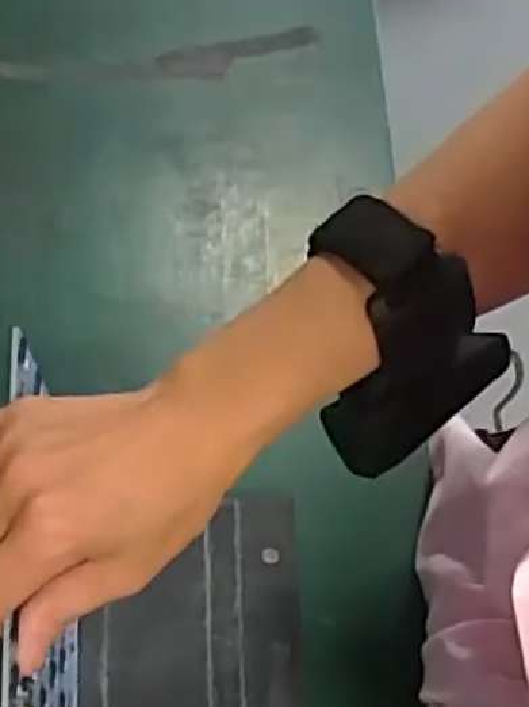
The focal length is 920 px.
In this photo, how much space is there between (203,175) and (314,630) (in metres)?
0.276

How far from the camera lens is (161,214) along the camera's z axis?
1.808ft

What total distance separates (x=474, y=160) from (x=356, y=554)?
0.633ft

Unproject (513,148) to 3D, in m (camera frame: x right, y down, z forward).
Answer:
(0.081, -0.064, 0.337)

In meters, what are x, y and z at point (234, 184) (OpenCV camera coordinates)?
(-0.019, -0.094, 0.565)

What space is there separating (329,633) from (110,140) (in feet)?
1.067

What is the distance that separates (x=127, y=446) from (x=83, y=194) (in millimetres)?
294

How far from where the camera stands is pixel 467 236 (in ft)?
1.146

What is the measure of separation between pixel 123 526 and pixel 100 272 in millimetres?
272

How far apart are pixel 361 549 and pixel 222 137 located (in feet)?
0.881

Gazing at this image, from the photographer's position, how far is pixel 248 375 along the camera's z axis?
313 millimetres

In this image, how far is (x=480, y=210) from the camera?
346 mm

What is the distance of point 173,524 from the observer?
0.292 m

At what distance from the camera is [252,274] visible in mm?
536

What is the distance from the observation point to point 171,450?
0.299m

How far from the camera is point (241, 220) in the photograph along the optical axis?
551mm

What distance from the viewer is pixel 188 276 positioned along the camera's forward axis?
531 mm

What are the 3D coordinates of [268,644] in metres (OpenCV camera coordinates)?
(0.003, 0.133, 0.412)
